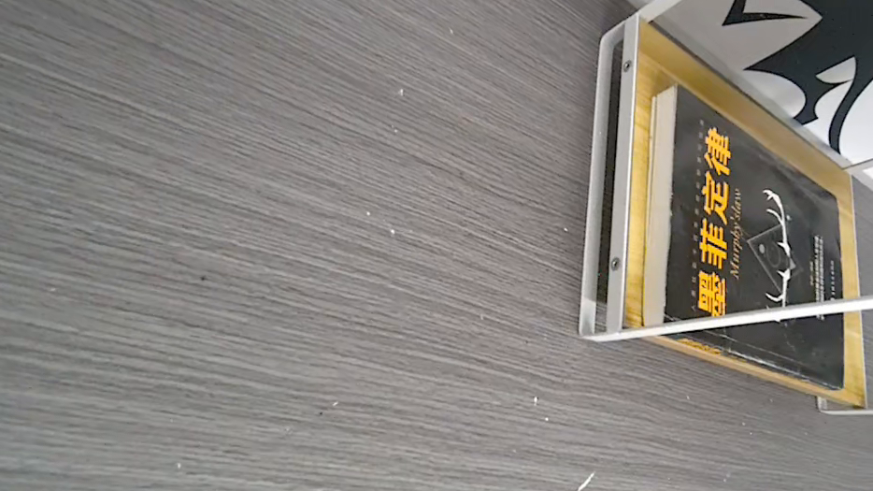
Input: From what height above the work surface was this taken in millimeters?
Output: around 281 millimeters
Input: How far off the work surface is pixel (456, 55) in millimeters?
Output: around 0 millimeters
